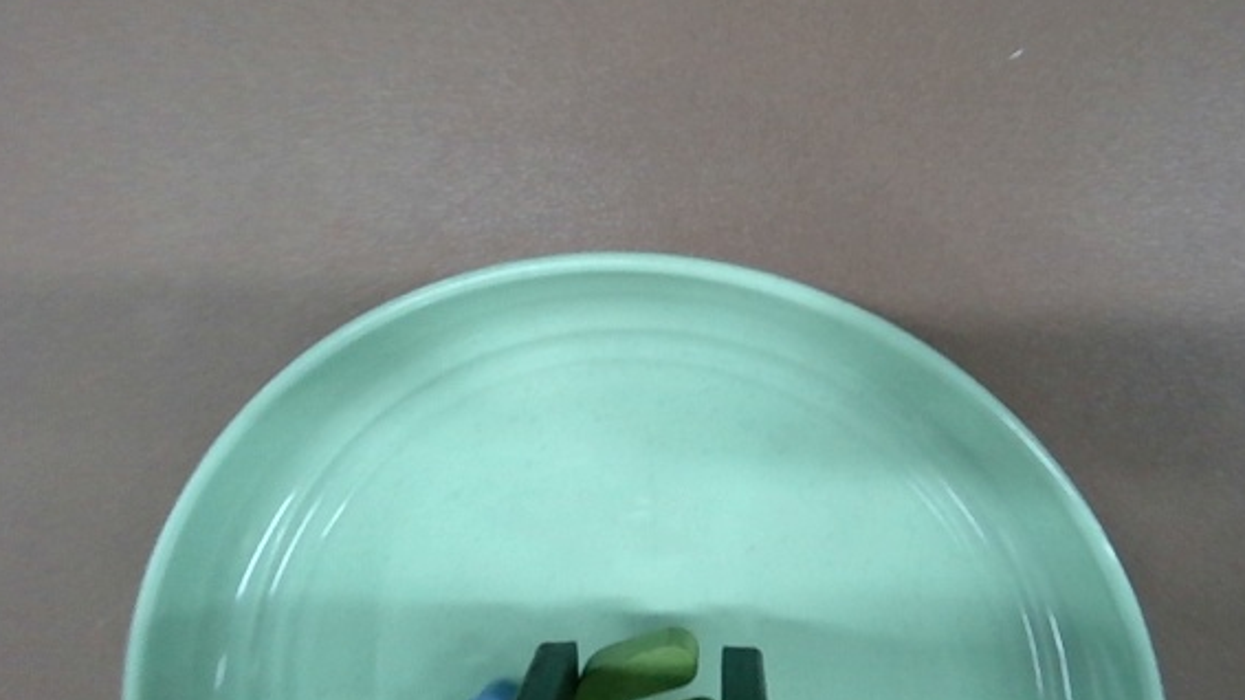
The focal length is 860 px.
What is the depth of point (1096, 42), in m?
0.163
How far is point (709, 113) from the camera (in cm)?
17.0
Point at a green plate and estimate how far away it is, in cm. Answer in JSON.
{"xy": [597, 450], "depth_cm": 17.5}
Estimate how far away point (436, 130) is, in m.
0.174
